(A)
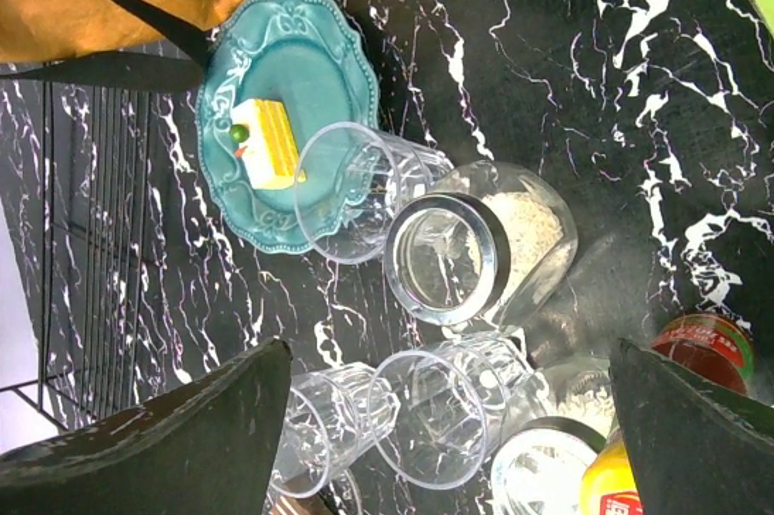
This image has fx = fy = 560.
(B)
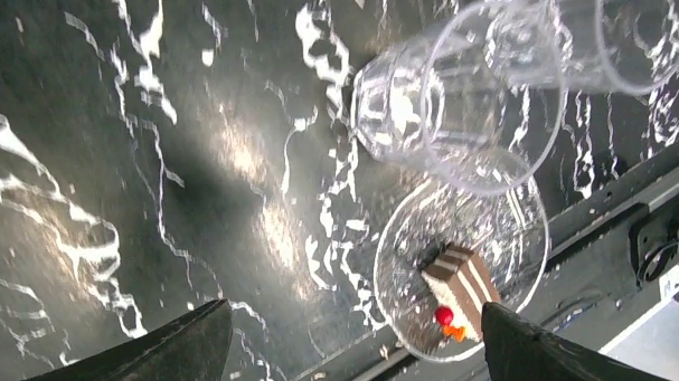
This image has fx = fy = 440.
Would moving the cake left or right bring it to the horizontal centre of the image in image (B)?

Left.

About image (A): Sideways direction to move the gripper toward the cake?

Left.

